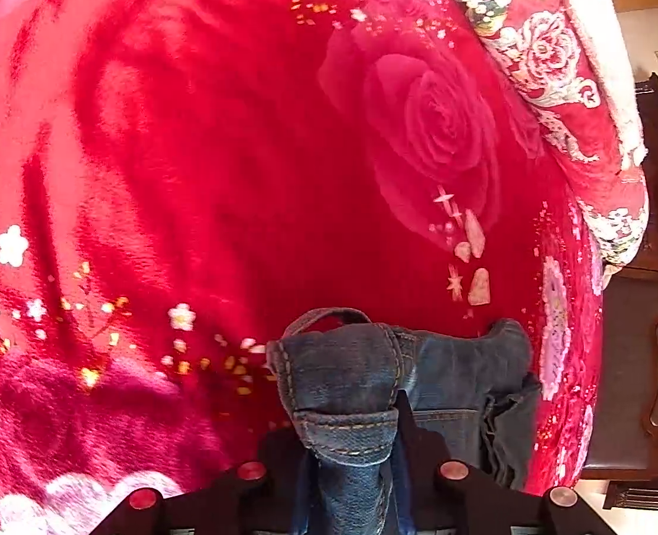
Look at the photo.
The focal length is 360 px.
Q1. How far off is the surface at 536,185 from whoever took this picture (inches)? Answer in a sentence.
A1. The distance from the camera to the surface at 536,185 is 19.6 in.

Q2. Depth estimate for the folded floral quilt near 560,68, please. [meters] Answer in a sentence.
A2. The depth of the folded floral quilt near 560,68 is 0.420 m.

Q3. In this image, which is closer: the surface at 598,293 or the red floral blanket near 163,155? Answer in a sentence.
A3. Looking at the surface at 598,293 and the red floral blanket near 163,155, the camera sits closer to the red floral blanket near 163,155.

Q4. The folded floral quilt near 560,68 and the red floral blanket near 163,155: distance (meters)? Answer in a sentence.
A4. A straight line from the folded floral quilt near 560,68 to the red floral blanket near 163,155 would be 0.574 m long.

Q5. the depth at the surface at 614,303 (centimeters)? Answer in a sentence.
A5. From the lens, the surface at 614,303 is about 102.7 cm away.

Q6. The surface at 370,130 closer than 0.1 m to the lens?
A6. no

